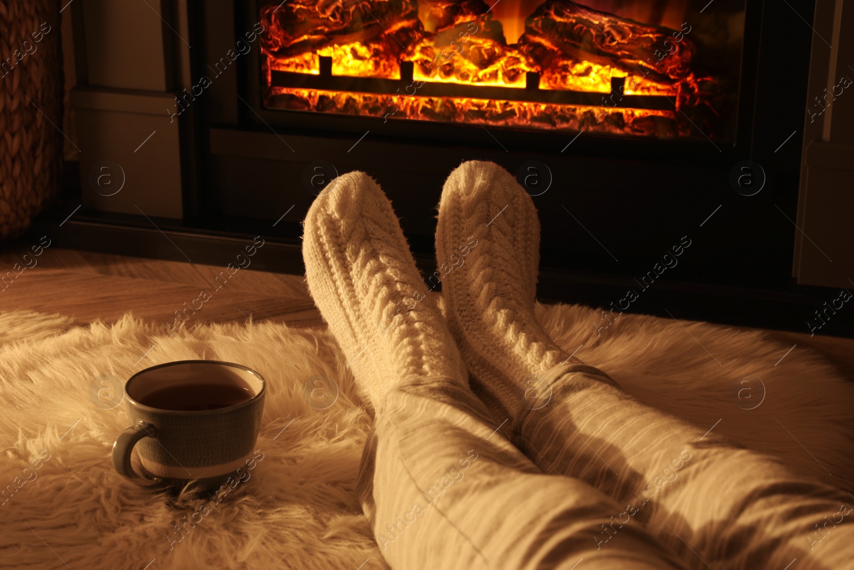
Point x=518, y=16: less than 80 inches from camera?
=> Yes.
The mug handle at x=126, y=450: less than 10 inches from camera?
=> No.
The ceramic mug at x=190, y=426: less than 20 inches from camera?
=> No.
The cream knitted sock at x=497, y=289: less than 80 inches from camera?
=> Yes.
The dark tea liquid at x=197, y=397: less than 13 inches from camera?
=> No.
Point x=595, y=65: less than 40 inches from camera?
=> No.
